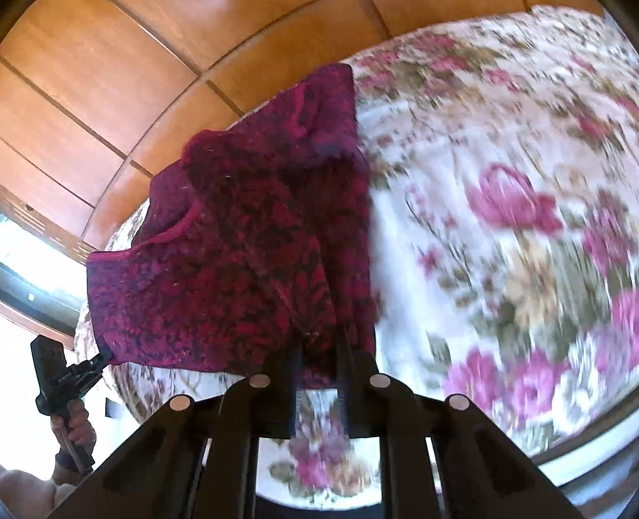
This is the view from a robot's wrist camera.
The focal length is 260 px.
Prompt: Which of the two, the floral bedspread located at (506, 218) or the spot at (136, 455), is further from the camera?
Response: the floral bedspread located at (506, 218)

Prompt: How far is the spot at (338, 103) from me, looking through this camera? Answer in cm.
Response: around 22.2 cm

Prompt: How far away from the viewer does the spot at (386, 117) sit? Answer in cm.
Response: around 24.2 cm

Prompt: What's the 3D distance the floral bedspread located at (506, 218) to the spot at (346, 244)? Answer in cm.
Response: around 10.9 cm

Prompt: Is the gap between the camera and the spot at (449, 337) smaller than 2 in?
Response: no

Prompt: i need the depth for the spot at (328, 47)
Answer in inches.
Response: around 16.2 in

